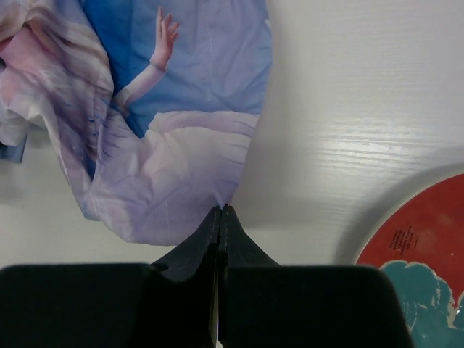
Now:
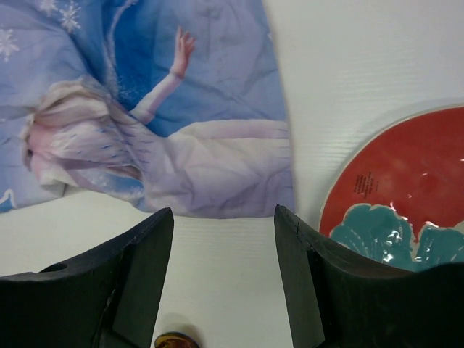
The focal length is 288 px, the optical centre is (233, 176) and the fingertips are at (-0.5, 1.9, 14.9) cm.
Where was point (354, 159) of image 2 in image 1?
[397, 210]
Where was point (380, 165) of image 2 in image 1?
[423, 219]
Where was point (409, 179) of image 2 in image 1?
[454, 236]
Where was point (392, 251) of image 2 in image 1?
[426, 314]
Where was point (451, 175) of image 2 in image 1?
out of view
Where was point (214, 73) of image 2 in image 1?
[200, 68]
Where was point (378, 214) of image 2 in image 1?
[414, 273]
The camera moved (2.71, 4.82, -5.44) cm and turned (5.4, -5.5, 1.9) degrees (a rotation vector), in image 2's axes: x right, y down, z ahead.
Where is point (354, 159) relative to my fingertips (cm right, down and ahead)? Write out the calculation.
Match in image 1: (397, 210)
Lens distortion: small
Corrected for the turn = (397, 210) rotated by (-5.4, 5.5, -1.9) degrees = (440, 235)
Disparity in x = 440 − 354 = 86 px
Pixels from centre = 440 − 233 = 207 px
Depth = (focal length × move right − pixels from centre × move ahead) / disparity = (288 × 2.71 − 207 × (-5.44)) / 86 = (780.48 − (-1126.08)) / 86 = 1906.56 / 86 = 22.2 cm
Right of the camera = (x − centre x) × depth / focal length = (354 − 233) × 22.2 / 288 = 9.3 cm
Down from the camera = (y − centre y) × depth / focal length = (159 − 176) × 22.2 / 288 = -1.3 cm
Offset = (right, down, depth) − fingertips = (9.3, -1.3, 22.2) − (-0.5, 1.9, 14.9) = (9.8, -3.2, 7.3) cm
Is that point where the fingertips would close? no
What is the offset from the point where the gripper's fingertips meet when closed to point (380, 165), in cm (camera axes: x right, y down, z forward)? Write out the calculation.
Match in image 1: (423, 219)
Lens distortion: small
Corrected for the turn = (423, 219) rotated by (-5.4, 5.5, -1.9) degrees = (472, 244)
Disparity in x = 472 − 380 = 92 px
Pixels from centre = 472 − 233 = 239 px
Depth = (focal length × move right − pixels from centre × move ahead) / disparity = (288 × 2.71 − 239 × (-5.44)) / 92 = (780.48 − (-1300.16)) / 92 = 2080.64 / 92 = 22.6 cm
Right of the camera = (x − centre x) × depth / focal length = (380 − 233) × 22.6 / 288 = 11.5 cm
Down from the camera = (y − centre y) × depth / focal length = (165 − 176) × 22.6 / 288 = -0.9 cm
Offset = (right, down, depth) − fingertips = (11.5, -0.9, 22.6) − (-0.5, 1.9, 14.9) = (12.0, -2.8, 7.7) cm
Is that point where the fingertips would close? no
